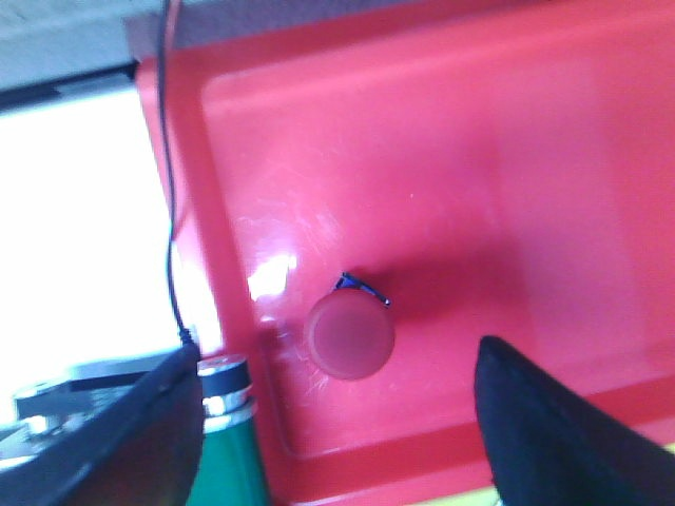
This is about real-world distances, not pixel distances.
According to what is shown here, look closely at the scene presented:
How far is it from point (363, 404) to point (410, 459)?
0.037 m

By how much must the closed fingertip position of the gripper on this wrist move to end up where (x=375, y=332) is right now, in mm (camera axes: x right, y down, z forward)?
(14, 6, 97)

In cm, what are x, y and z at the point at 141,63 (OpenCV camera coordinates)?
(-9.4, -8.7, 25.6)

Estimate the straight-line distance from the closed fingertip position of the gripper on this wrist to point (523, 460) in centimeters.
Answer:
4.0

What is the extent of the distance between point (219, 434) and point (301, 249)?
0.106 meters

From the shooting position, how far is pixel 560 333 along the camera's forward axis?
0.288 meters

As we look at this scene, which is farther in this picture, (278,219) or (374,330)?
(278,219)

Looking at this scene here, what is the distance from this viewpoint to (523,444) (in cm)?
9.1

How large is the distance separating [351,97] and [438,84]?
0.048 m

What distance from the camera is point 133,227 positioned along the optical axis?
0.289 meters

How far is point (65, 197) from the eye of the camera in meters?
0.289

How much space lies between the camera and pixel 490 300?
11.37 inches

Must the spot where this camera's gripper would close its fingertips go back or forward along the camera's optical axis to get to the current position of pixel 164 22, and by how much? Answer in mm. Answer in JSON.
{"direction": "forward", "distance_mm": 87}

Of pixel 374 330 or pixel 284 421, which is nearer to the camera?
pixel 374 330

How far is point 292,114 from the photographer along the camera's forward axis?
0.942 feet

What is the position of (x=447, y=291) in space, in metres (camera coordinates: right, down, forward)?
(0.063, 0.028, 0.289)

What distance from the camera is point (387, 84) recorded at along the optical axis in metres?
0.287

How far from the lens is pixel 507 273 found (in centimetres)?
28.8

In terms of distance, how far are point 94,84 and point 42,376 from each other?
6.47 inches

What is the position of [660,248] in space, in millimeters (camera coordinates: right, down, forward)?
(179, 4, 287)

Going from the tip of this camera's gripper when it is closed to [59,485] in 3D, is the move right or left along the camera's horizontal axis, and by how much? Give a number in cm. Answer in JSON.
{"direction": "left", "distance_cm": 3.7}

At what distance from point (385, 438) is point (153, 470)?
222 mm

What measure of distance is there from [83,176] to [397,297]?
186mm

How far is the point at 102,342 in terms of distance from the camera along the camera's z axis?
0.956 ft
